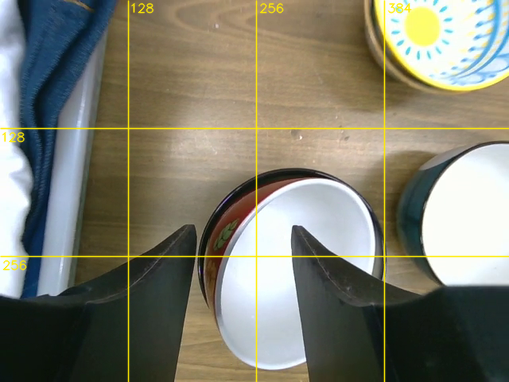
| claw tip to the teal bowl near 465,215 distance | 20.9 centimeters |
